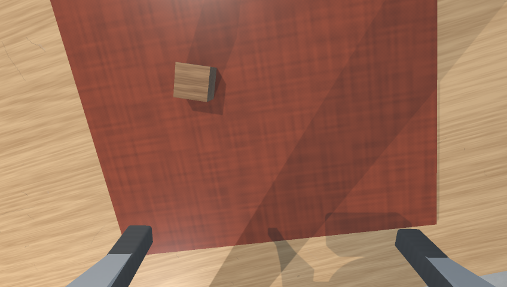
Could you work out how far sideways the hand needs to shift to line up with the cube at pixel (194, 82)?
Left 4.9 cm
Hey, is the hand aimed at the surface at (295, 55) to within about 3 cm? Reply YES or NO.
NO
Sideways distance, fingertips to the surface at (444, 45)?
Right 14.3 cm
